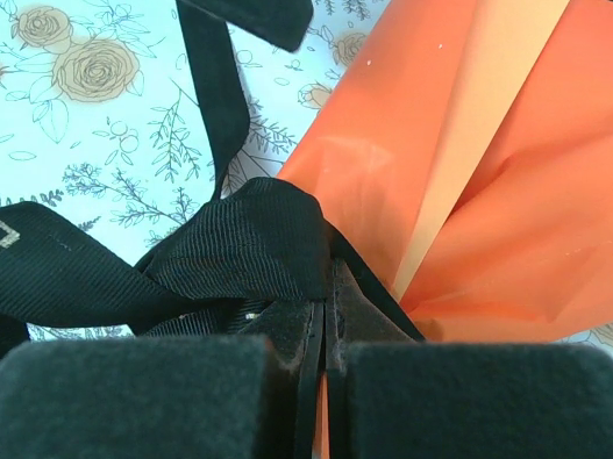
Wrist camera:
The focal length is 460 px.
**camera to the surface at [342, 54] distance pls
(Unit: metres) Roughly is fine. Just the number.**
0.25

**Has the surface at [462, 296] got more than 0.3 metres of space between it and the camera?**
no

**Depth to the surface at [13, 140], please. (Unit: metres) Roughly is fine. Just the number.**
0.23

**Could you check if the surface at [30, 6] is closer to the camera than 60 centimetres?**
yes

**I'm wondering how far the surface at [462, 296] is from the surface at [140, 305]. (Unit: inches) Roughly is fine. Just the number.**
5

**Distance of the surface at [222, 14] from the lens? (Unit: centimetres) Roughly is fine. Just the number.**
11

